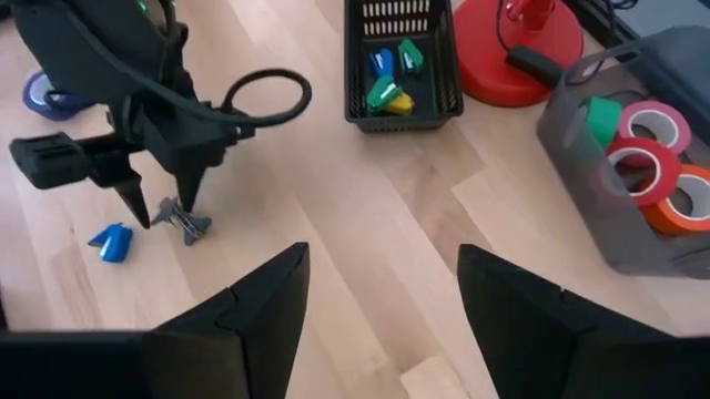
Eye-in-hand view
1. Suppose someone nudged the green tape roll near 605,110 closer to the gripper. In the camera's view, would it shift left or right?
Left.
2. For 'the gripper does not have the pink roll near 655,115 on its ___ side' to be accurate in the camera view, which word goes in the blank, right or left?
Left.
